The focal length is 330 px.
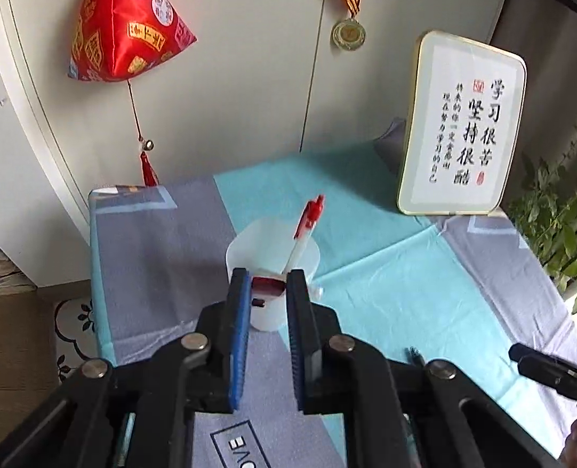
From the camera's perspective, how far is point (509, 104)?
1.166 feet

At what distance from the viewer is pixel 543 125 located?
637 mm

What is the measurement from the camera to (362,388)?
0.068m

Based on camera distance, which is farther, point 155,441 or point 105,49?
point 105,49

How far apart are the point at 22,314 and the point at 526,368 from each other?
1.127m

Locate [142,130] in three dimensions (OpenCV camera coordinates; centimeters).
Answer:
(-27.4, -19.0, 55.0)

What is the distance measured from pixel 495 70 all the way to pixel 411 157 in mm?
177

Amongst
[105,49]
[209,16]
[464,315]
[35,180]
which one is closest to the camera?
[105,49]

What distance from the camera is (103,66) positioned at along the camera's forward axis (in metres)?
0.287

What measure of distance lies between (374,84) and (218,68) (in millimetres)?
357

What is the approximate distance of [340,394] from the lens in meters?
0.074

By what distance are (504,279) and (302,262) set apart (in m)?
0.314

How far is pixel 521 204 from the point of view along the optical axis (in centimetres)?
58.0

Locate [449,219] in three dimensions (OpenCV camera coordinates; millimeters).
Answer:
(231, -16, 429)

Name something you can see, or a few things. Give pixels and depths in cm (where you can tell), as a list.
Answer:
- red fabric ornament [127,20]: 28.2 cm
- framed calligraphy sign [463,126]: 36.7 cm
- plant [565,212]
- medal [349,33]: 51.9 cm
- translucent white pen cup [271,270]

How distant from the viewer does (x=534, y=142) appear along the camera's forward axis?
0.683 metres

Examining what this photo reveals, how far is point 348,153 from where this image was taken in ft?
1.592

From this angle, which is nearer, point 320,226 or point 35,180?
point 320,226
